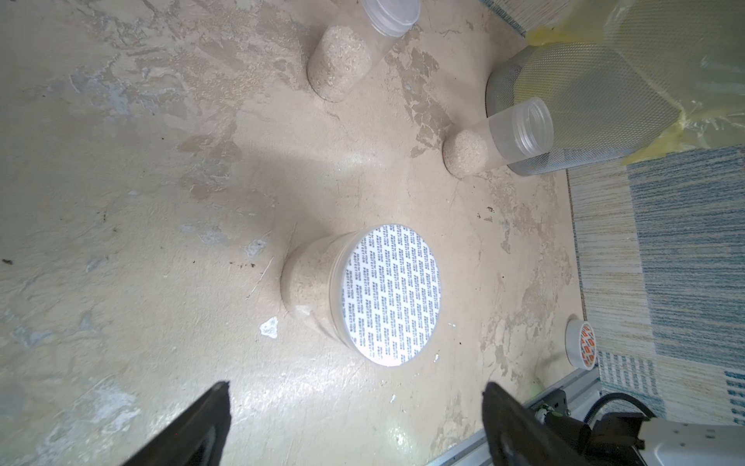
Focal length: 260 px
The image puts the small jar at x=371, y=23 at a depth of 20.5 cm.
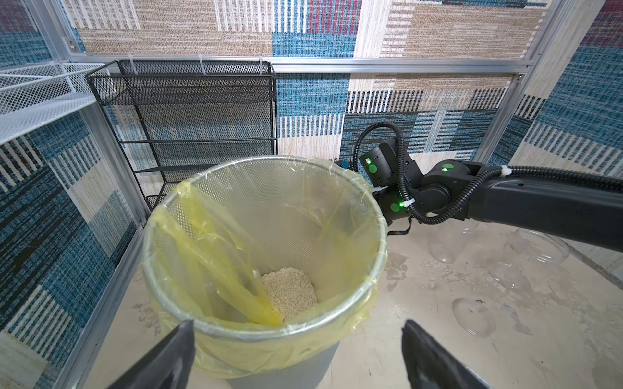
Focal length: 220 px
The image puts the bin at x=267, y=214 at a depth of 38.9 cm.
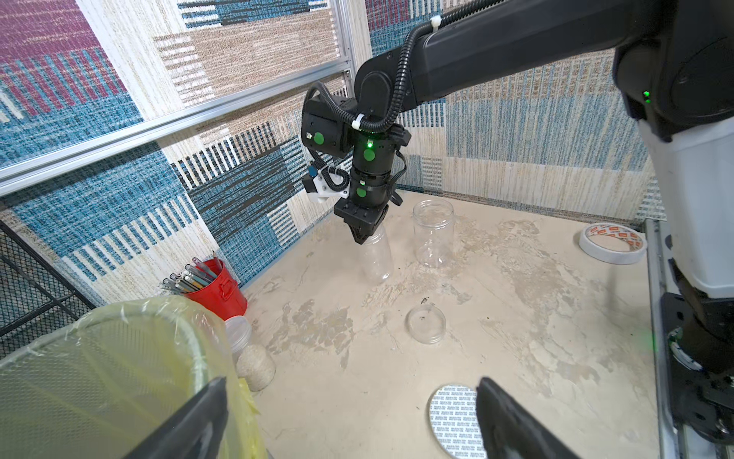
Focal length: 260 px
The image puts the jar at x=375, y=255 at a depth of 52.8 cm.
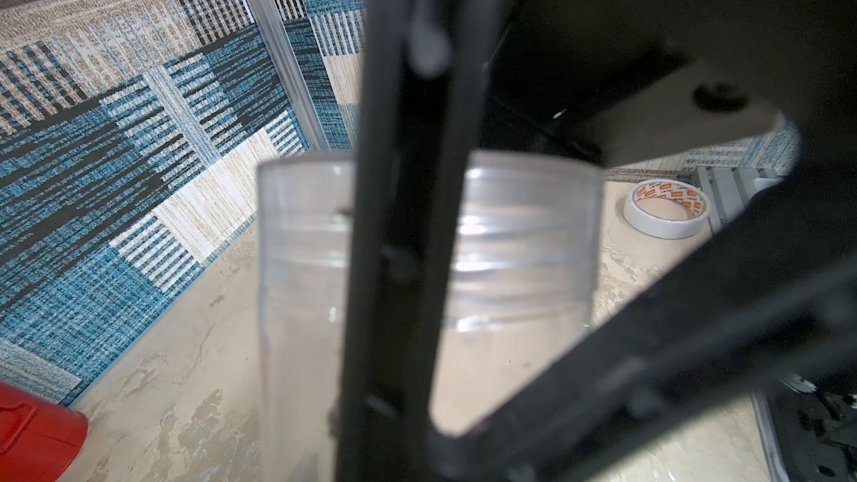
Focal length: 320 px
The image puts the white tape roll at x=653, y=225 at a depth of 39.7 cm.
